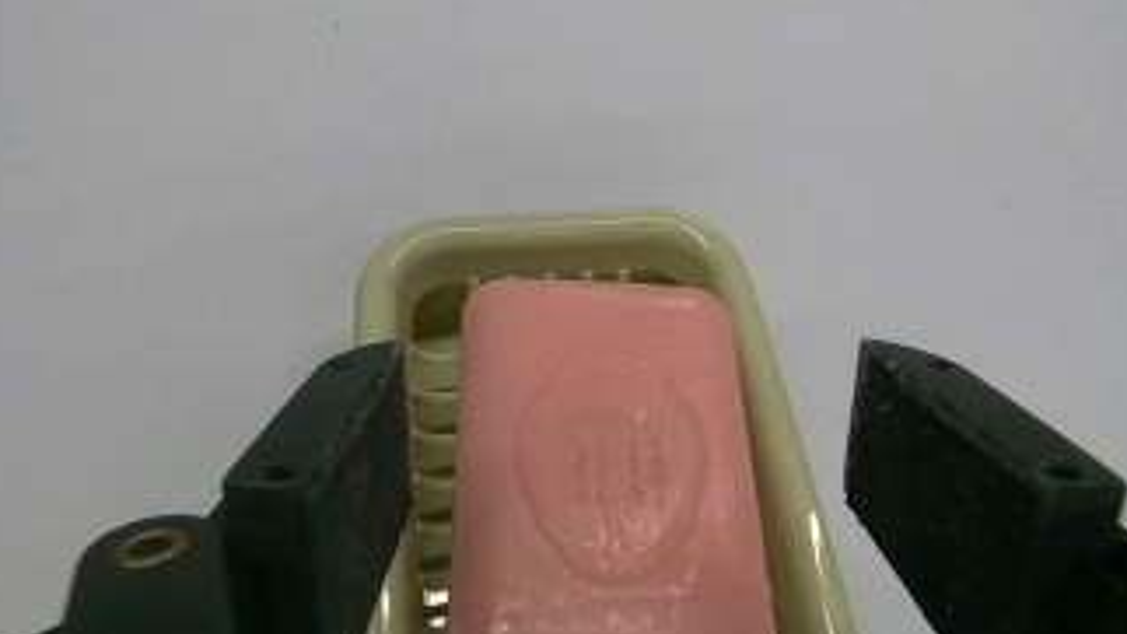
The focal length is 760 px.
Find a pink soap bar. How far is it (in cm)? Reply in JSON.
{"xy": [607, 611], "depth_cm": 12.0}
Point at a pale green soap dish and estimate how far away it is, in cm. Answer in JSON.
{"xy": [645, 246], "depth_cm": 17.6}
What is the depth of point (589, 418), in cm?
13.6
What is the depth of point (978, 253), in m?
0.218
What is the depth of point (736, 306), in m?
0.166
